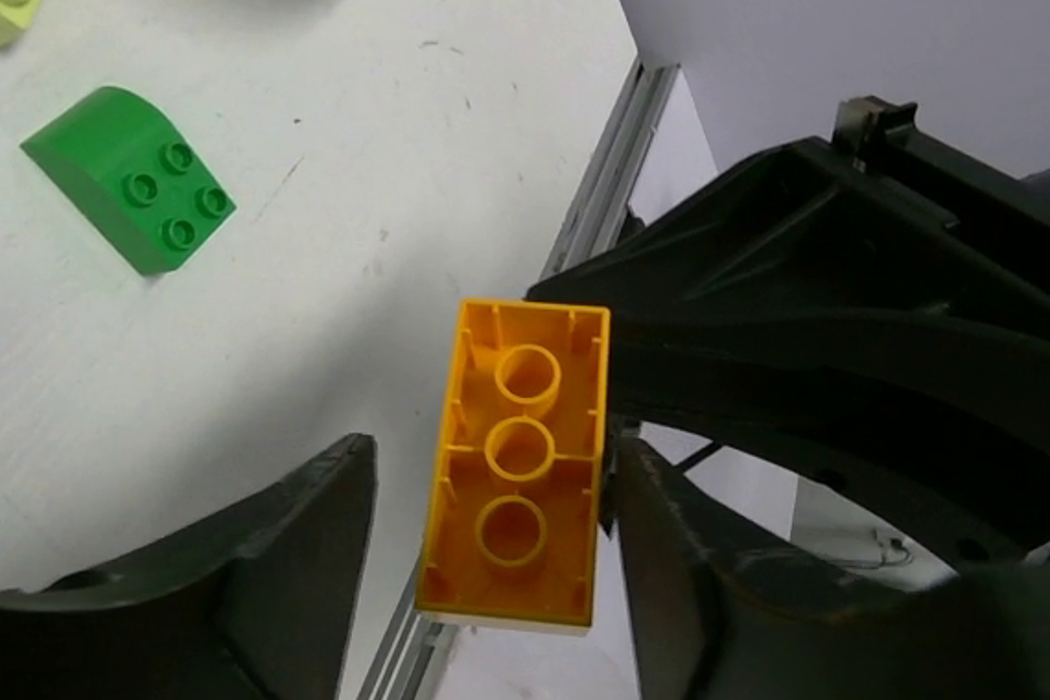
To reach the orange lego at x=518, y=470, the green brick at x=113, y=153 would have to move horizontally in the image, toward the right.
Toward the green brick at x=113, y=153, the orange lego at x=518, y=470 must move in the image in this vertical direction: up.
